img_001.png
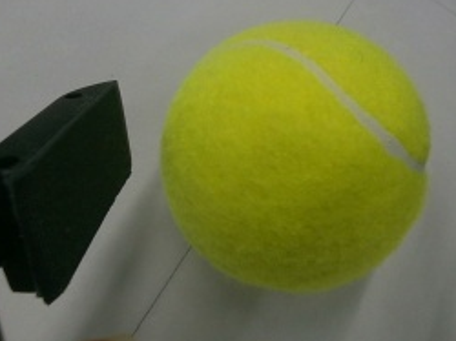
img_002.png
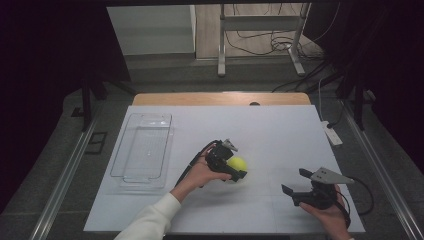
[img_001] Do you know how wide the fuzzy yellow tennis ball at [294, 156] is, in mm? It's about 56 millimetres across.
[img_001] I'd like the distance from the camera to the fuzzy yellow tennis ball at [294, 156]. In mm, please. I'd say 70 millimetres.
